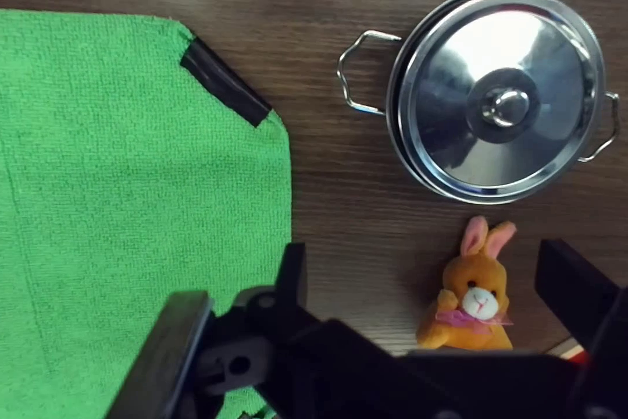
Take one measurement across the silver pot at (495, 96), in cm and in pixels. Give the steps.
Physical span ≈ 10.2 cm
Edge pixels: (390, 134), (601, 57)
Span in the image = √((601 − 390)² + (134 − 57)²) = 225 px
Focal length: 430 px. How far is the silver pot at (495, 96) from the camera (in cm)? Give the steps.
Depth = focal length × physical span ÷ span in the image = 430 × 10.2 ÷ 225 = 19.5 cm
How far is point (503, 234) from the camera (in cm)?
25.3
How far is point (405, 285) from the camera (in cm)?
26.6
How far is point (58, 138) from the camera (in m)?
0.23
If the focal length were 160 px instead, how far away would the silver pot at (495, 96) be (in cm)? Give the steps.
Depth = focal length × physical span ÷ span in the image = 160 × 10.2 ÷ 225 = 7.3 cm
